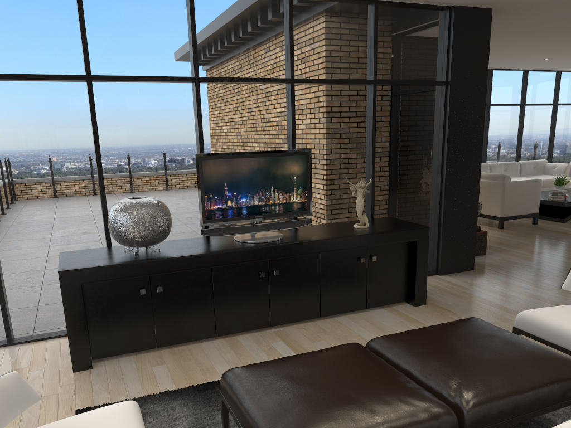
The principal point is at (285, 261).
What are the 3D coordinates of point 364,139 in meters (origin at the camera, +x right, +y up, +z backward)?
(0.77, 1.19, -4.83)

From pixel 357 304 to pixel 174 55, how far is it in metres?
2.59

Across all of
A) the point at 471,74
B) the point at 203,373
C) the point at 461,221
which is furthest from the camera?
the point at 461,221

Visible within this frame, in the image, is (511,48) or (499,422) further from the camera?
(511,48)

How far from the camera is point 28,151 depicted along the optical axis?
3.72 m

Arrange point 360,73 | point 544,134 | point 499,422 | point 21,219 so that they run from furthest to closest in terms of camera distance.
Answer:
1. point 544,134
2. point 360,73
3. point 21,219
4. point 499,422

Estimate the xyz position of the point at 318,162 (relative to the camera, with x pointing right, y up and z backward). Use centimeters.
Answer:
(31, 94, -469)

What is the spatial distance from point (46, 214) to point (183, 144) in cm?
123

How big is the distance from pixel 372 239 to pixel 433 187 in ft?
5.00

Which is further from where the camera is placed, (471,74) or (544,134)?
(544,134)

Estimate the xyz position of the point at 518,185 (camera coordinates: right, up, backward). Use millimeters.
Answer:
(3686, 1199, -7775)

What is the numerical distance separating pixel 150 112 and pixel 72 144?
66 centimetres

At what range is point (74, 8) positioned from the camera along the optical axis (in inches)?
143

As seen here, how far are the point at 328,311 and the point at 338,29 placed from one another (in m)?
2.55

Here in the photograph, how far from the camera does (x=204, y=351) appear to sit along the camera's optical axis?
3717mm

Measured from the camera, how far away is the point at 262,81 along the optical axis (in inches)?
167

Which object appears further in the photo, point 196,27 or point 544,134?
point 544,134

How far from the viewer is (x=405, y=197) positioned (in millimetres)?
5166

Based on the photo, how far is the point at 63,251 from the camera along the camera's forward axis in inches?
157

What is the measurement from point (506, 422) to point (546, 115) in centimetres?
1080

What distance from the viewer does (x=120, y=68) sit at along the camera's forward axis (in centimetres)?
384

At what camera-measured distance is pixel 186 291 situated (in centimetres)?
373

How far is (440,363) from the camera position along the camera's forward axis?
2.40 meters
